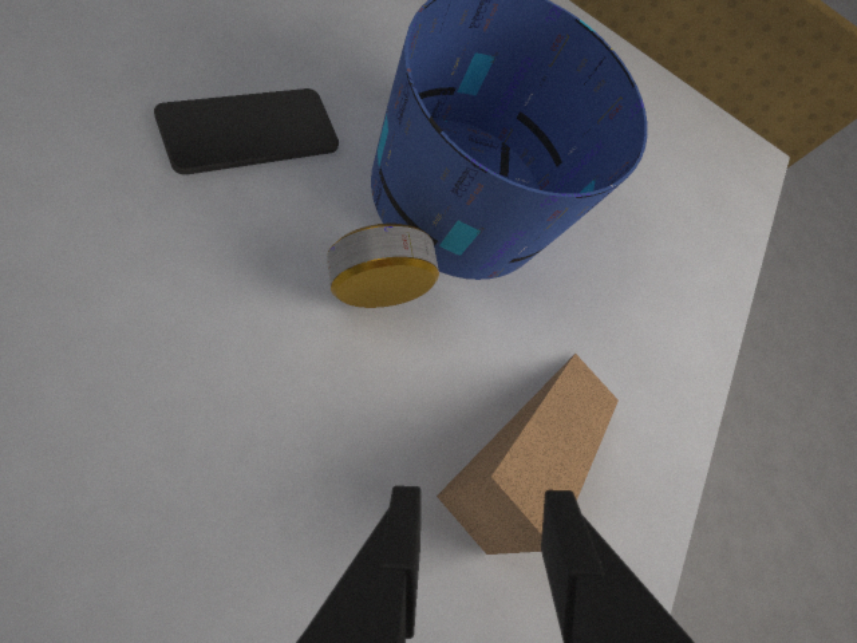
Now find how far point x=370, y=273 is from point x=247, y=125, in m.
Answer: 0.20 m
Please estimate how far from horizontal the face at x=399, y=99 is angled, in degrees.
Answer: 87 deg
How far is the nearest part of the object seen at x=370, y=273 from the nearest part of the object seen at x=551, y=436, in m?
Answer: 0.12 m
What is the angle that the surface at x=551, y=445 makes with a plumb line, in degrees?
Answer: 61 deg
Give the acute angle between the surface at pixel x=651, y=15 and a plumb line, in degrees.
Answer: 0 deg
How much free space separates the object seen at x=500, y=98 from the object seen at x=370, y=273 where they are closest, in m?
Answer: 0.01 m
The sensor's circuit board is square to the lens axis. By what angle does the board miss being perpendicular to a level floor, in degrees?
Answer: 61 deg
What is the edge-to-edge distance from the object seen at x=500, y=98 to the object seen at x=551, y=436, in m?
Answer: 0.09 m
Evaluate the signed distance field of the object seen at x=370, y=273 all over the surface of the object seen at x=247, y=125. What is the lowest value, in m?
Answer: 0.12 m
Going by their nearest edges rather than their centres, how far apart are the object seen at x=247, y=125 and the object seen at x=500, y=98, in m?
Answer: 0.03 m
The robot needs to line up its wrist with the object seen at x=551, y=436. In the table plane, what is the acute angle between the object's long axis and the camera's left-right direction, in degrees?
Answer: 44 deg
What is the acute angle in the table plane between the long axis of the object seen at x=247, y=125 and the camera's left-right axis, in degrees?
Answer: 24 deg
